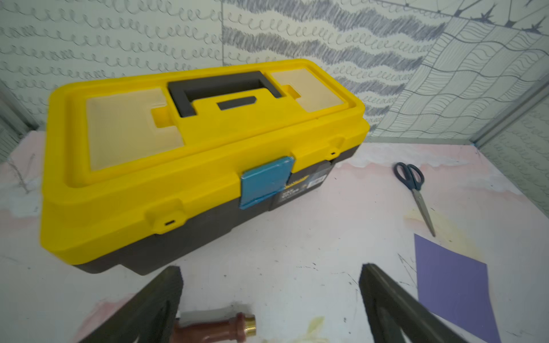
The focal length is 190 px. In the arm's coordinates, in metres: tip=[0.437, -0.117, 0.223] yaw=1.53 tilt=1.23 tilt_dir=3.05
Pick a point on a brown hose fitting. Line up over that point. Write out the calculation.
Brown hose fitting: pixel (233, 329)
Spot straight below the gripper: (249, 325)
Offset right in the picture ≈ -0.019 m
Offset up in the picture ≈ -0.004 m
Picture right, in the arm's axes = (cos(yaw), sin(yaw)) = (cos(1.53), sin(1.53)) = (0.041, 0.999)
Picture up, in the arm's axes = (-sin(yaw), cos(yaw)) = (-0.999, 0.041)
Move = offset right · picture right + offset up · picture up = -0.019 · (0.041, 0.999) + (-0.004) · (-0.999, 0.041) = (0.003, -0.019) m
Target = tip + move = (0.437, -0.117) + (0.003, -0.019) = (0.440, -0.136) m
Distance to move = √(0.003² + (-0.019)²) = 0.019 m
Already lined up (within 0.02 m)? 0.019 < 0.02, so yes
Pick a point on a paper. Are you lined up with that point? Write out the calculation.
Paper: pixel (452, 276)
Spot straight below the gripper: (249, 325)
Offset right in the picture ≈ 0.346 m
Offset up in the picture ≈ 0.069 m
Picture right, in the arm's axes = (cos(yaw), sin(yaw)) = (cos(1.53), sin(1.53)) = (0.041, 0.999)
Picture up, in the arm's axes = (-sin(yaw), cos(yaw)) = (-0.999, 0.041)
Move = offset right · picture right + offset up · picture up = 0.346 · (0.041, 0.999) + 0.069 · (-0.999, 0.041) = (-0.055, 0.348) m
Target = tip + move = (0.437, -0.117) + (-0.055, 0.348) = (0.382, 0.231) m
Distance to move = √((-0.055)² + 0.348²) = 0.352 m
Lined up (within 0.02 m)? 0.352 ≥ 0.02, so no
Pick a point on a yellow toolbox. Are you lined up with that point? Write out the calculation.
Yellow toolbox: pixel (180, 153)
Spot straight below the gripper: (249, 325)
Offset right in the picture ≈ -0.077 m
Offset up in the picture ≈ 0.095 m
Picture right, in the arm's axes = (cos(yaw), sin(yaw)) = (cos(1.53), sin(1.53)) = (0.041, 0.999)
Picture up, in the arm's axes = (-sin(yaw), cos(yaw)) = (-0.999, 0.041)
Move = offset right · picture right + offset up · picture up = -0.077 · (0.041, 0.999) + 0.095 · (-0.999, 0.041) = (-0.098, -0.073) m
Target = tip + move = (0.437, -0.117) + (-0.098, -0.073) = (0.339, -0.190) m
Distance to move = √((-0.098)² + (-0.073)²) = 0.122 m
Lined up (within 0.02 m)? 0.122 ≥ 0.02, so no
